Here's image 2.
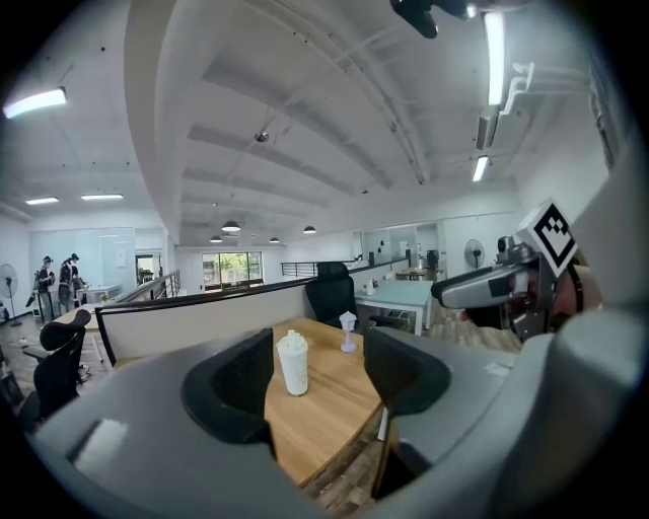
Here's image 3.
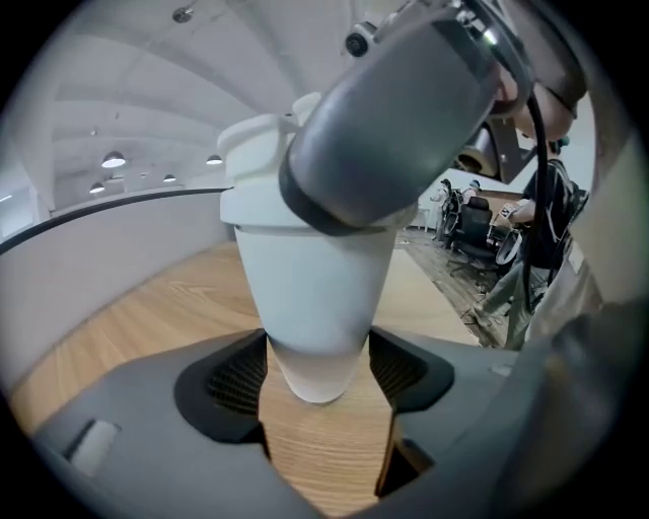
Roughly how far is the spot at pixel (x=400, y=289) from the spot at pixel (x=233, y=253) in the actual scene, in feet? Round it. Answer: 2 ft
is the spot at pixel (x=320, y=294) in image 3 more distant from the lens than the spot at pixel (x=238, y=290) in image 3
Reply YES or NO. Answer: NO
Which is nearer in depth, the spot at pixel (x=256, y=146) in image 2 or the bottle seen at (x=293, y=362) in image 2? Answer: the bottle seen at (x=293, y=362) in image 2
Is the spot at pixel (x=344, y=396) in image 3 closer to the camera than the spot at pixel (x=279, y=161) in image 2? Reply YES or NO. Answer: YES
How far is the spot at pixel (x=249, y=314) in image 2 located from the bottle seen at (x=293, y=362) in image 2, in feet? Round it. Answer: 2 ft
